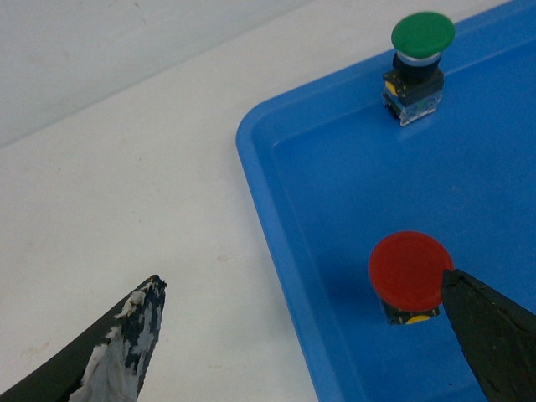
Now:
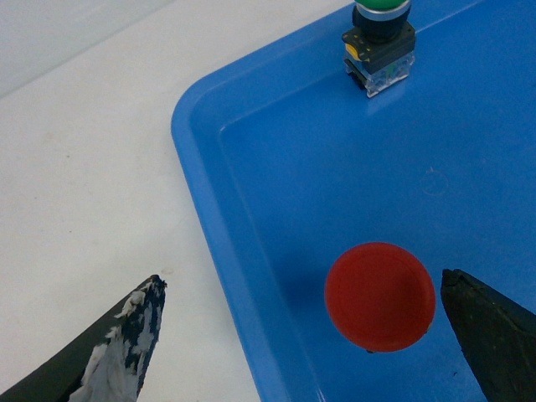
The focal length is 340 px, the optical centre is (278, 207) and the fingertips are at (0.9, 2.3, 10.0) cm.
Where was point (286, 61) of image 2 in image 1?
[333, 92]
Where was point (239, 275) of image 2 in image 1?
[292, 263]
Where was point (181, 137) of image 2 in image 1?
[244, 147]
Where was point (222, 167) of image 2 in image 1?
[275, 175]
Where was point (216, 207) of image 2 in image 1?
[273, 205]
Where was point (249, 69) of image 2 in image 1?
[303, 97]
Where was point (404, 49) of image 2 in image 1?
[434, 89]
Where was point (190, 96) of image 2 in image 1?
[252, 115]
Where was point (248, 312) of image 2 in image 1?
[300, 298]
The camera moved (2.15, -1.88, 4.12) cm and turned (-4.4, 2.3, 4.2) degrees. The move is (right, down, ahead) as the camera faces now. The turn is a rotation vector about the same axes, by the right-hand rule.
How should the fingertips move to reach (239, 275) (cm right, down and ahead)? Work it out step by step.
Same point in image 1: (292, 263)
Lens distortion: small
Without the rotation = (292, 263) rotated by (4.4, -2.3, -4.2) degrees = (281, 236)
Disparity in x = 281 - 239 = 42 px
Pixels from centre = 281 - 278 = 3 px
Depth = (focal length * move right - pixels from centre * move ahead) / disparity = (340 * 2.15 - 3 * 4.12) / 42 = (731 - 12.36) / 42 = 718.64 / 42 = 17.1 cm
Right of the camera = (x - centre x) * depth / focal length = (239 - 278) * 17.1 / 340 = -2.0 cm
Down from the camera = (y - centre y) * depth / focal length = (275 - 207) * 17.1 / 340 = 3.4 cm
Offset = (right, down, depth) - fingertips = (-2.0, 3.4, 17.1) - (0.9, 2.3, 10.0) = (-2.9, 1.1, 7.1) cm
Between the fingers? no
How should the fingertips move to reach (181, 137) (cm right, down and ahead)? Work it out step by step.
Same point in image 1: (244, 147)
Lens distortion: small
Without the rotation = (244, 147) rotated by (4.4, -2.3, -4.2) degrees = (224, 123)
Disparity in x = 224 - 181 = 43 px
Pixels from centre = 224 - 278 = -54 px
Depth = (focal length * move right - pixels from centre * move ahead) / disparity = (340 * 2.15 - (-54) * 4.12) / 43 = (731 - (-222.48)) / 43 = 953.48 / 43 = 22.2 cm
Right of the camera = (x - centre x) * depth / focal length = (181 - 278) * 22.2 / 340 = -6.3 cm
Down from the camera = (y - centre y) * depth / focal length = (137 - 207) * 22.2 / 340 = -4.6 cm
Offset = (right, down, depth) - fingertips = (-6.3, -4.6, 22.2) - (0.9, 2.3, 10.0) = (-7.2, -6.9, 12.2) cm
Between the fingers? no
